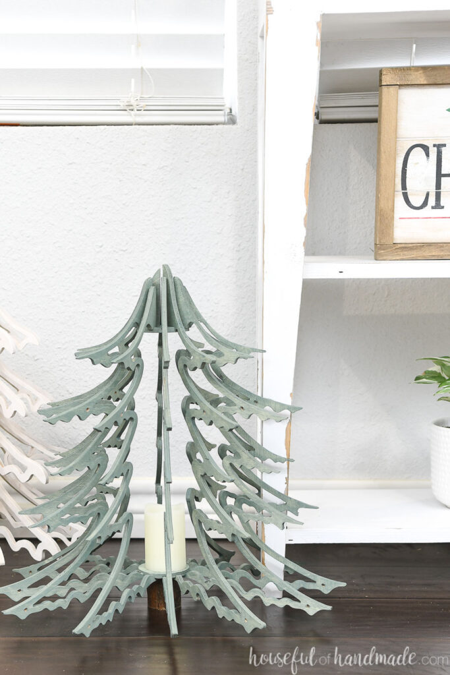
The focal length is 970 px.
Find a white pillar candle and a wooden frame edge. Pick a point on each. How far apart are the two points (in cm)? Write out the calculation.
White pillar candle: at (159, 538), depth ≈ 152.2 cm
Wooden frame edge: at (386, 166), depth ≈ 157.4 cm
Gap across the image ≈ 69.3 cm
Depth gap = 157.4 − 152.2 = 5.2 cm
Straight-line distance = √(gap across the image² + depth gap²) = √(69.3² + 5.2²) = 69.5 cm
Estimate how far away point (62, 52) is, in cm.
188.6
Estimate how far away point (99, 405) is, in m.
1.48
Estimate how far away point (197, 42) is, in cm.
188.7
